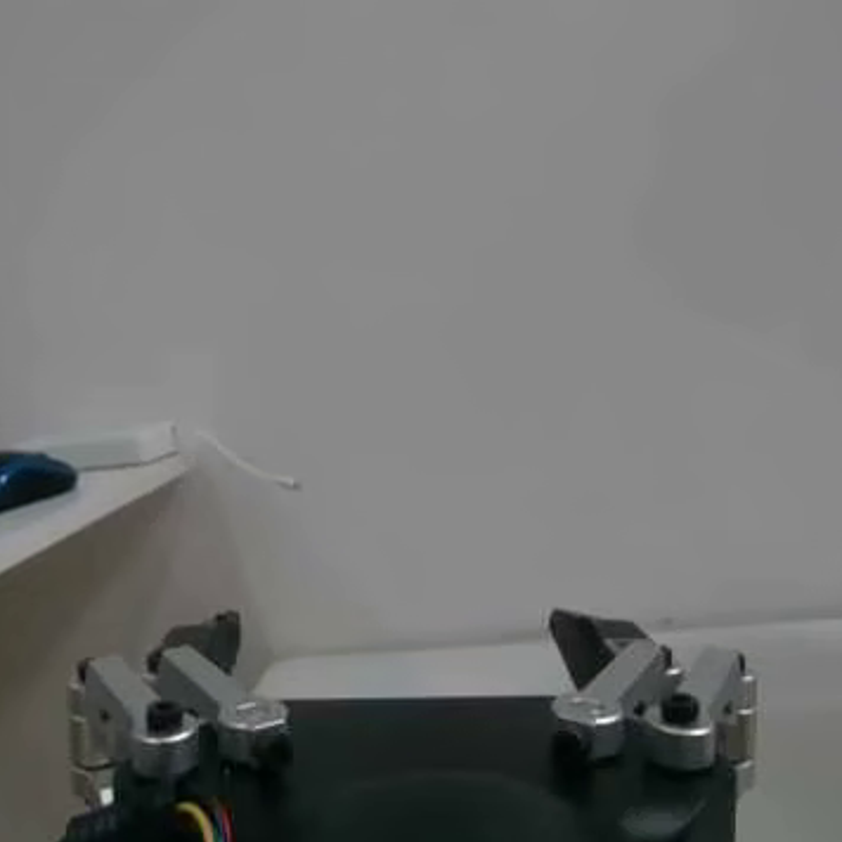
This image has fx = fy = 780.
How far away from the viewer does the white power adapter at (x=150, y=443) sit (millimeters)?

629 mm.

